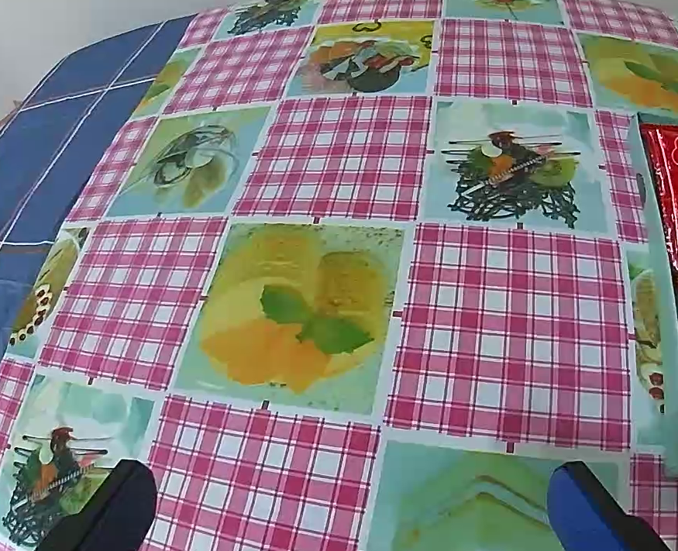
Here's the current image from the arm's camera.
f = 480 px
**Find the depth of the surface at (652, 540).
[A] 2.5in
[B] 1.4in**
[A] 2.5in

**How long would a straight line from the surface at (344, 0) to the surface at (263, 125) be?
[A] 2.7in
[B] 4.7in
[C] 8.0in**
[C] 8.0in

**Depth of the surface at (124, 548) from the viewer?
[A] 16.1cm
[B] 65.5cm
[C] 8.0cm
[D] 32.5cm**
[C] 8.0cm

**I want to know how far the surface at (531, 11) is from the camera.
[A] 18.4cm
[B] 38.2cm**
[B] 38.2cm

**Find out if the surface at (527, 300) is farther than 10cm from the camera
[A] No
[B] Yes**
[B] Yes

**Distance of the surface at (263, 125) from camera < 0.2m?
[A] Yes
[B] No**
[B] No

